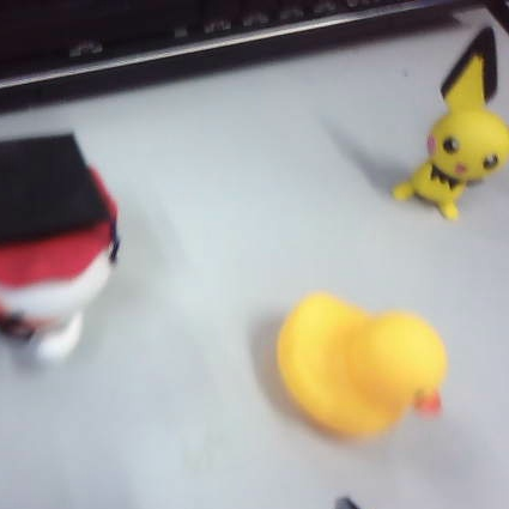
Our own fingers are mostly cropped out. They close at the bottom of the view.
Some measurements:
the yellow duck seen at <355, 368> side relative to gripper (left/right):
Right.
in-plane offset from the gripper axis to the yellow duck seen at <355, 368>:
2.5 inches right and 0.9 inches down.
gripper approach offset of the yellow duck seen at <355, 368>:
2.7 inches.
